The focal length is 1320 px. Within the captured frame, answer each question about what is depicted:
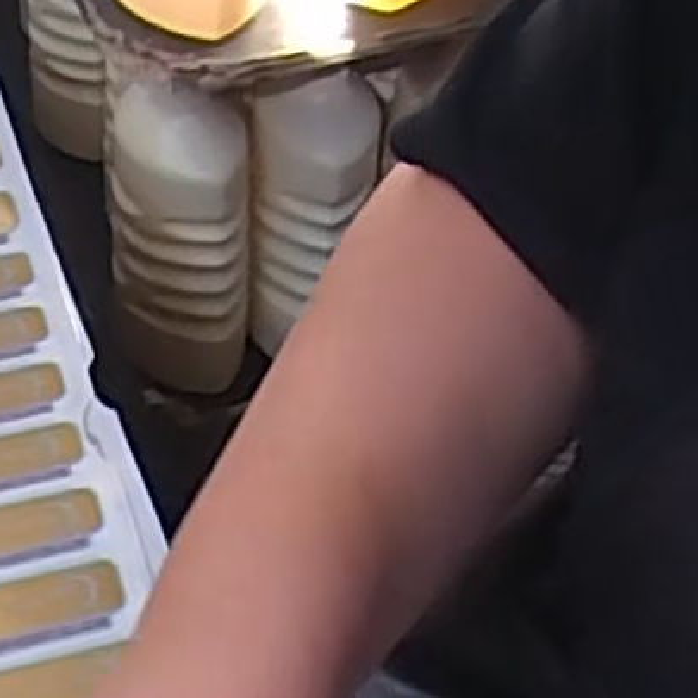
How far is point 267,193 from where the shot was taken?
728 millimetres

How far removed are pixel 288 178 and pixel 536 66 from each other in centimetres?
36.5

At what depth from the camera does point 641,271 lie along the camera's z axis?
0.314m

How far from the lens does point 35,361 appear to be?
481mm

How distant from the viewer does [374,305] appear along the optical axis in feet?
1.173

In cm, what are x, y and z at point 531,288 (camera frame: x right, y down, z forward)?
(4.6, -1.6, 34.9)

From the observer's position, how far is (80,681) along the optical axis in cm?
40.3

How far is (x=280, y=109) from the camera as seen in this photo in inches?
27.07

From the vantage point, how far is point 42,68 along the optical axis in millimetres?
908

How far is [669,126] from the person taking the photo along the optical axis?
298mm

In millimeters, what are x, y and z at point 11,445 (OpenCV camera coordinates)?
(-118, 34, 455)

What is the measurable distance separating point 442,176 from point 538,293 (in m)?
0.053

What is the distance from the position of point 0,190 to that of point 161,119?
0.163m

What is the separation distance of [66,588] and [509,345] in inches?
6.69

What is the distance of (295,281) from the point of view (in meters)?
0.772

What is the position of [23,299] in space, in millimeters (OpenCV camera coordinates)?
(-126, -19, 499)

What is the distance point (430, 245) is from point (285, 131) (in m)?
0.346
